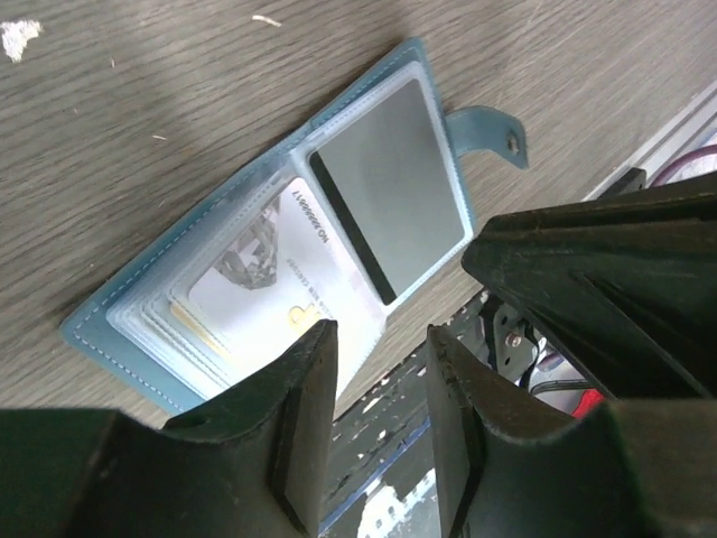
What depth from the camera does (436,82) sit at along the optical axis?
20.4 cm

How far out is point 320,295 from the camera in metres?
0.183

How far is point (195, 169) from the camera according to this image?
153mm

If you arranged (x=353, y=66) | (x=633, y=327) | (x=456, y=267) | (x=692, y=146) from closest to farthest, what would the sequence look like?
(x=633, y=327), (x=353, y=66), (x=456, y=267), (x=692, y=146)

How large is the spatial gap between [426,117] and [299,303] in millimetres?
89

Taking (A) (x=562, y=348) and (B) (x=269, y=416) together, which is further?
(A) (x=562, y=348)

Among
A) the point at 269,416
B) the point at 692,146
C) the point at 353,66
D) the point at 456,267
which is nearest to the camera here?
the point at 269,416

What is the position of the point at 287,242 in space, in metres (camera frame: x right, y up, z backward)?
(-0.024, 0.009, -0.168)

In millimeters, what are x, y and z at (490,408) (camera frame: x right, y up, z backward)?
(22, -23, -78)

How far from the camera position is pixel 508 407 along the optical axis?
79 millimetres

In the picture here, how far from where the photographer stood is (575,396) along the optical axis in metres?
0.457

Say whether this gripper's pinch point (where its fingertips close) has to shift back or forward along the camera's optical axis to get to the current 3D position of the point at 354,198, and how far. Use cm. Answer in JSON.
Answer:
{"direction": "forward", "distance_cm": 3.4}

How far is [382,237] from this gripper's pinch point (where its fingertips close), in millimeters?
62

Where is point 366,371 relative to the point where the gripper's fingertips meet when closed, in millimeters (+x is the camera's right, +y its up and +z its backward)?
(-2, -33, -97)

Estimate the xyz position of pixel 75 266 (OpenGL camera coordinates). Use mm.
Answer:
(-80, 1, -141)

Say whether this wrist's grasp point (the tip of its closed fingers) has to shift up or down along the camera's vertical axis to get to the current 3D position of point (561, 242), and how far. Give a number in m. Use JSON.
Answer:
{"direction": "up", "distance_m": 0.026}

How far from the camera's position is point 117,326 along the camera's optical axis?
14.3 cm

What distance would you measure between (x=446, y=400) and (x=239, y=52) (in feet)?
0.392

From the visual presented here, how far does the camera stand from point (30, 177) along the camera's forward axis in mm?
127

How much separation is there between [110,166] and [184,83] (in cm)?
3.1

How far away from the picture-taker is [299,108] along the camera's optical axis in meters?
0.168

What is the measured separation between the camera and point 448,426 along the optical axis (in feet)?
0.288

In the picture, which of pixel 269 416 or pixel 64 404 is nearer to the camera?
pixel 269 416

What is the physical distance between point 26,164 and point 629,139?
1.215 feet

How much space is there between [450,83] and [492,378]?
155 millimetres

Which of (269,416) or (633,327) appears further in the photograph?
(633,327)

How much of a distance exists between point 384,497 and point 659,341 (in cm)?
21.7
